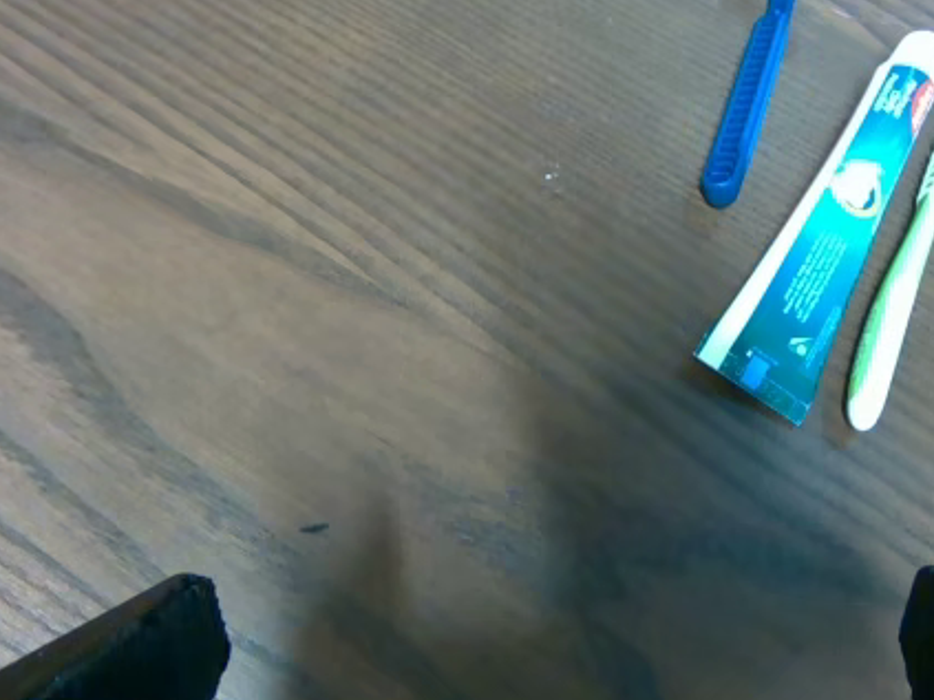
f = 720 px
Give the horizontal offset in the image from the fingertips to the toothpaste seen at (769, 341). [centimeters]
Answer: Right: 5.9 cm.
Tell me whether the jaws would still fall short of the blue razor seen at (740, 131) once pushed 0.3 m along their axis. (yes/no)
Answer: No.
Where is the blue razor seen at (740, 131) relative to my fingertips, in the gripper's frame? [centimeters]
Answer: Right: 6.1 cm, up: 3.6 cm, forward: 16.2 cm.
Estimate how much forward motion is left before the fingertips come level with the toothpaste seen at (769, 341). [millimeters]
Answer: 101 mm.
